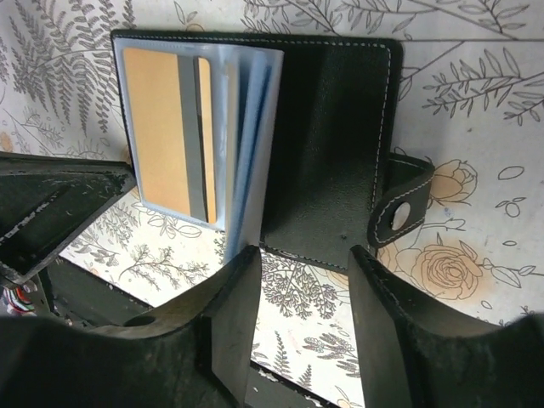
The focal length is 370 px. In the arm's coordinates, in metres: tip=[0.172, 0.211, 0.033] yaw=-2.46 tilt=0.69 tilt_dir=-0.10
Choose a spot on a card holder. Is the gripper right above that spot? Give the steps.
Card holder: pixel (341, 183)
Where the gripper would land: (332, 229)
Offset right in the picture ~ 0.004 m
Offset up in the picture ~ 0.024 m
Picture right, in the arm's axes = (cos(yaw), sin(yaw)) = (cos(-2.46), sin(-2.46)) = (-0.777, -0.630)
Picture up, in the arm's axes = (-sin(yaw), cos(yaw)) = (0.630, -0.777)
Move = offset right * picture right + offset up * picture up = 0.004 * (-0.777, -0.630) + 0.024 * (0.630, -0.777) = (0.012, -0.021) m
Target = tip + move = (0.172, 0.211) + (0.012, -0.021) = (0.184, 0.190) m
Distance to move = sqrt(0.012**2 + (-0.021)**2) = 0.024 m
Lined up (within 0.02 m)? 0.024 >= 0.02, so no
